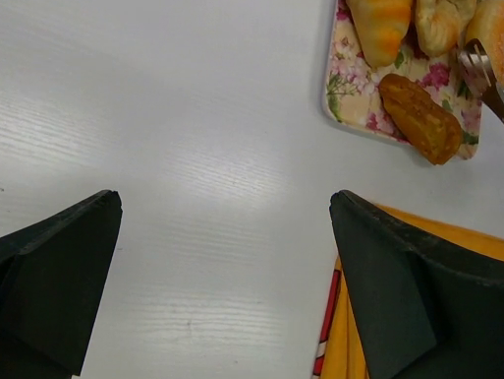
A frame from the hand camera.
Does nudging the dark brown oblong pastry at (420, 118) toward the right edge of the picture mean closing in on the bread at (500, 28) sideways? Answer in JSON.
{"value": "yes"}
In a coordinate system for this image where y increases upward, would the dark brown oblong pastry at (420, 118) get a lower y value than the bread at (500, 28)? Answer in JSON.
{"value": "yes"}
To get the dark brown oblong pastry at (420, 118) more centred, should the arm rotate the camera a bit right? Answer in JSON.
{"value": "yes"}
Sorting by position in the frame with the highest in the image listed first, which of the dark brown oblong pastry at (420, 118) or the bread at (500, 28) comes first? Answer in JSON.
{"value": "the bread"}
